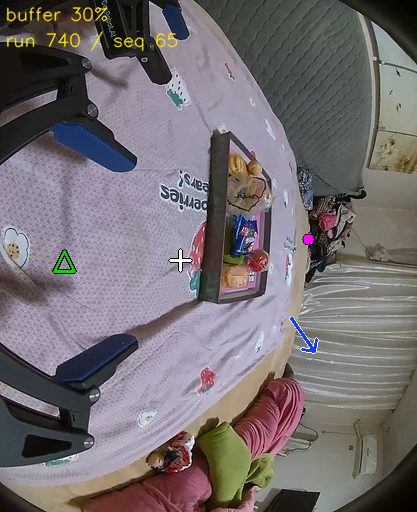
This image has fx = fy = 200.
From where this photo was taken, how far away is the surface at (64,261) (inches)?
5.3

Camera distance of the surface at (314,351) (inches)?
82.4

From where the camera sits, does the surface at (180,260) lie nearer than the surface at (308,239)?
Yep

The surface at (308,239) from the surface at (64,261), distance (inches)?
77.0

